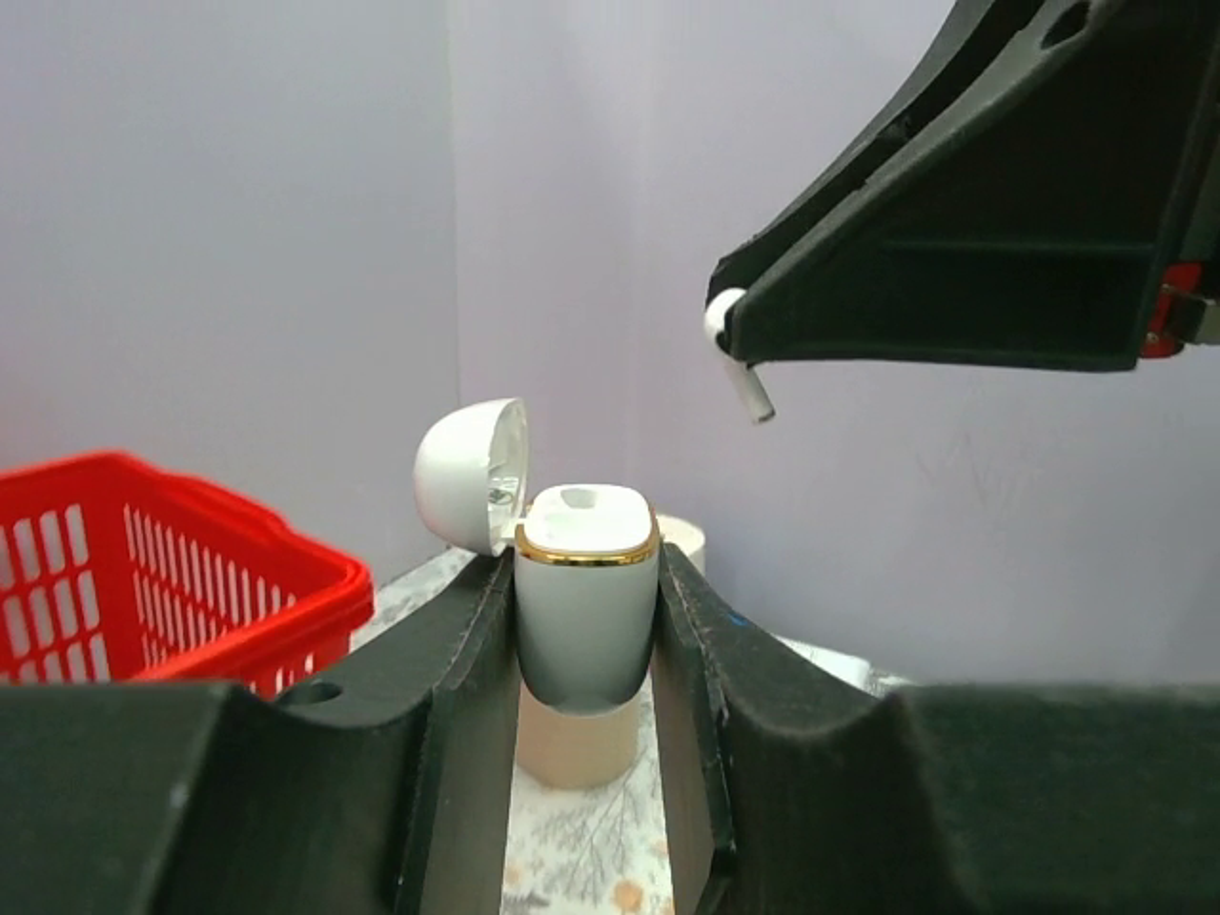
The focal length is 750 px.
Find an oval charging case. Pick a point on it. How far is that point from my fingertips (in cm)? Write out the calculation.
Where the fingertips would meet: at (588, 555), depth: about 14.9 cm
Oval charging case: at (586, 538), depth: about 11.1 cm
Ahead = object depth - fingertip depth = 11.1 - 14.9 = -3.8 cm
Right of the fingertips: about 0.0 cm
Down from the fingertips: about -0.7 cm
Straight-line distance = sqrt(ahead^2 + right^2 + down^2) = sqrt((-3.8)^2 + 0.0^2 + (-0.7)^2) = 3.9 cm
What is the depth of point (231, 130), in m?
0.618
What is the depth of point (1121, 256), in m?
0.142
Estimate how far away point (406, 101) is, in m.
0.769
